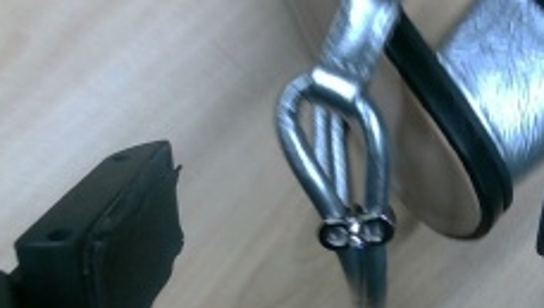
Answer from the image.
* **sensor-to-spot at pixel (526,5) distance:** 5.0 in.
* **spatial distance the spot at pixel (242,25) to the spot at pixel (452,168):** 4.0 in.
* **line length the spot at pixel (526,5) to the spot at pixel (490,37):** 0.5 in.
* **the spot at pixel (497,297) camera depth:** 6.6 in.
